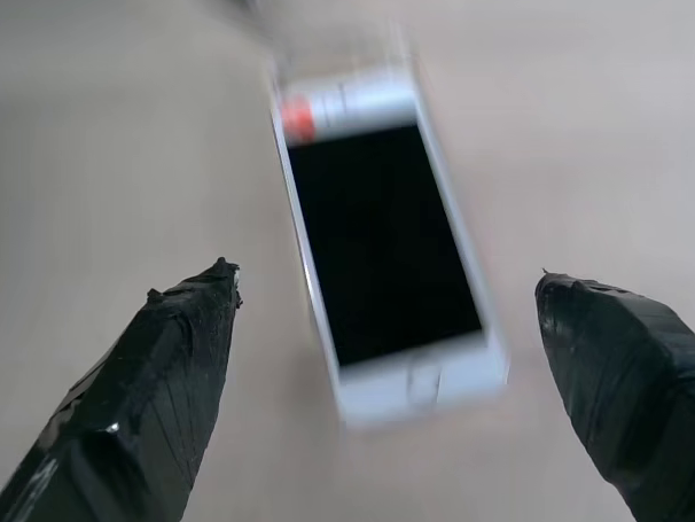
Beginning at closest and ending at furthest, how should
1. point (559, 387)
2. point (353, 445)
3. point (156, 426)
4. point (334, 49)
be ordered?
point (156, 426)
point (559, 387)
point (353, 445)
point (334, 49)

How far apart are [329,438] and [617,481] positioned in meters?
0.09

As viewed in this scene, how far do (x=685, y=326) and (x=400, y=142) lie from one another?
0.403 feet

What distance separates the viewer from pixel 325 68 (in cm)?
18.1

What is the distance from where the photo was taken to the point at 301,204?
0.17m

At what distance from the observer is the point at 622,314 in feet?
0.24

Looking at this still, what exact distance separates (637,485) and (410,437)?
8.3cm

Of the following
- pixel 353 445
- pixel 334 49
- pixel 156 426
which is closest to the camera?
pixel 156 426

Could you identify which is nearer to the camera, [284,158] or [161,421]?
[161,421]

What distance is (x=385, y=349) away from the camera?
0.504 feet

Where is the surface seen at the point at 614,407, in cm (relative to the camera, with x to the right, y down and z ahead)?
(4.2, 2.3, 7.1)

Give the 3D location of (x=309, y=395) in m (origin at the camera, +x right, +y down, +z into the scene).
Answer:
(-0.012, 0.044, 0.147)

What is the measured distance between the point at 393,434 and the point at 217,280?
0.08 metres

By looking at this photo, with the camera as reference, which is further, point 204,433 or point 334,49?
point 334,49

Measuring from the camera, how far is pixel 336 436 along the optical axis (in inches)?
5.62

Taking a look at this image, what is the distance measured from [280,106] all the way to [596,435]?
15.2 centimetres

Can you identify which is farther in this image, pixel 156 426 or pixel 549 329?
pixel 549 329

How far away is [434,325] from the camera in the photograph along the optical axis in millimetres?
156

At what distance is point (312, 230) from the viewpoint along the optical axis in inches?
6.51

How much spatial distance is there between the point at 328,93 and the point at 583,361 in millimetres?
138

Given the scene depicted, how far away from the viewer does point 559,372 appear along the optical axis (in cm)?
9.0

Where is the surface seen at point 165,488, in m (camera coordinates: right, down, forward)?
(-0.026, 0.033, 0.064)

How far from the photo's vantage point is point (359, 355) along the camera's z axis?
0.15 meters
